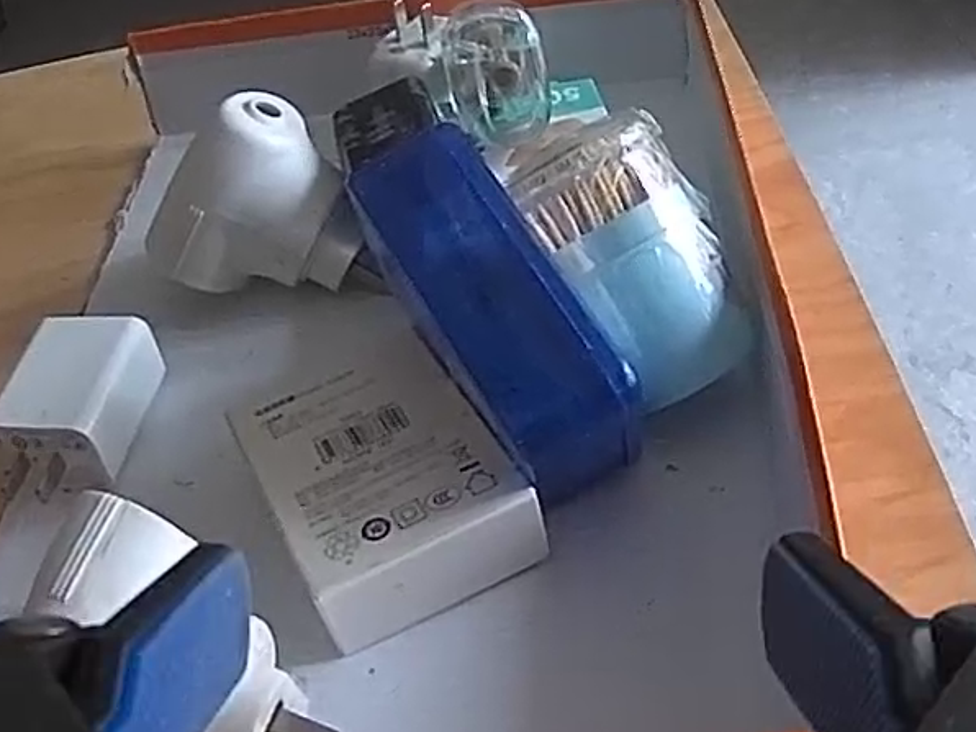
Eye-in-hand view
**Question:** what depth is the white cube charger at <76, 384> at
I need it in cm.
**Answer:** 33.8 cm.

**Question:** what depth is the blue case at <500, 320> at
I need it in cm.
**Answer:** 28.1 cm.

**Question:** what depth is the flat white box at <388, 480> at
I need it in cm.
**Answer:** 29.3 cm.

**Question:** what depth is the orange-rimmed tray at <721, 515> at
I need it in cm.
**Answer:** 30.1 cm.

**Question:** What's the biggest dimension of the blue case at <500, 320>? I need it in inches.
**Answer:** 3.8 in.

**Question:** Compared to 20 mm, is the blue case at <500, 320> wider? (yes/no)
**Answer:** Yes.

